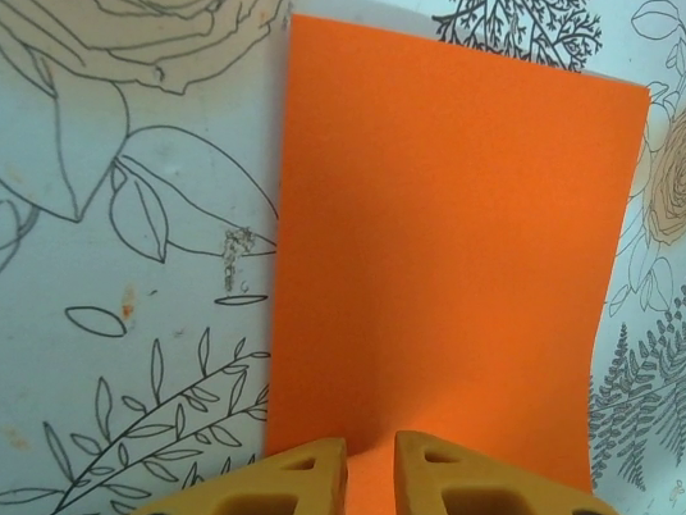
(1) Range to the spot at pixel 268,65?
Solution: ~2.6 inches.
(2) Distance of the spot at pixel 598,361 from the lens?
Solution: ~5.5 inches.
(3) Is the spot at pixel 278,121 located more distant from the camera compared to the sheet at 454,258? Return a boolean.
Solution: False
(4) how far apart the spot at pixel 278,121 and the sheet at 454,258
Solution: ~1.7 inches.
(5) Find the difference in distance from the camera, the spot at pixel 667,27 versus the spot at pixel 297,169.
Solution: ~1.7 inches.
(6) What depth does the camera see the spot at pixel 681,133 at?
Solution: ~5.2 inches.
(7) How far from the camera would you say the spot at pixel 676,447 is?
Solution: ~7.9 inches.
